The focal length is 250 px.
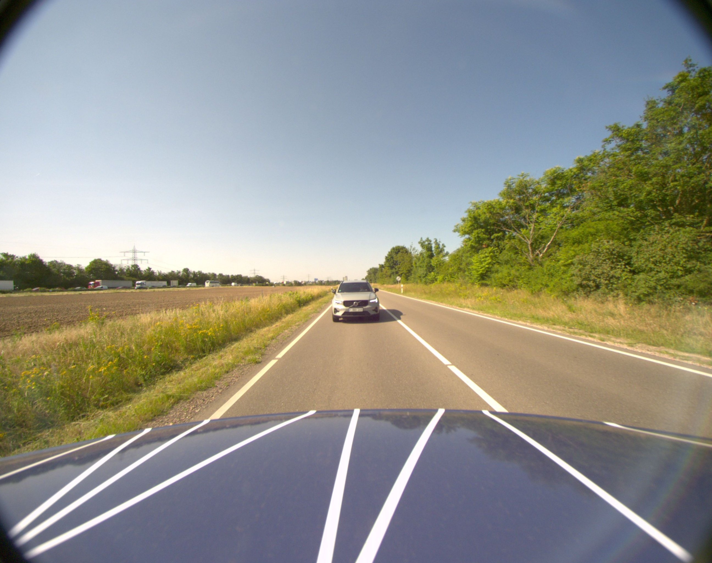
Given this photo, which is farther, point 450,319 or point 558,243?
point 558,243

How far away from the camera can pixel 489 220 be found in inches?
724

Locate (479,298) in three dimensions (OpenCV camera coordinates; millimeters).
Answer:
(8162, 969, 16729)

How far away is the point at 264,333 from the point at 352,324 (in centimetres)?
327

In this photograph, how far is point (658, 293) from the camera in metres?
7.43

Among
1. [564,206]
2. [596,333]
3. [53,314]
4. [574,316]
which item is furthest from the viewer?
[564,206]

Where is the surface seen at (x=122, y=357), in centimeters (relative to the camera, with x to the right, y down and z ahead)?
(-461, 144, 491)

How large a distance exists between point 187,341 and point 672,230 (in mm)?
14374

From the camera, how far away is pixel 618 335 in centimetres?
678

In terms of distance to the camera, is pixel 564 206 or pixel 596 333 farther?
pixel 564 206

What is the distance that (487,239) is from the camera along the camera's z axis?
20011 mm

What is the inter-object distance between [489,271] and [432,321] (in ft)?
33.2

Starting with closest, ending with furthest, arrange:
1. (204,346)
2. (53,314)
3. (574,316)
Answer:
(204,346) < (574,316) < (53,314)

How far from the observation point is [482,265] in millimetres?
18304

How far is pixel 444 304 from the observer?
56.1ft

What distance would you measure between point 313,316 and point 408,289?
58.2 ft

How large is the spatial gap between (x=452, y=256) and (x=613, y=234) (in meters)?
15.3

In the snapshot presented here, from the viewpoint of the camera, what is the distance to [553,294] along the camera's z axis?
11086 millimetres

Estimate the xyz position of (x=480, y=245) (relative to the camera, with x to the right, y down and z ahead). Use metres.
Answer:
(9.13, -2.90, 18.64)

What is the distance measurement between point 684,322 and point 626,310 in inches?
59.8

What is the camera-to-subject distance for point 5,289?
6591 centimetres

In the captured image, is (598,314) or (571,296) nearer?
(598,314)

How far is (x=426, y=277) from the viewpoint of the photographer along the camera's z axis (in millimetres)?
31860
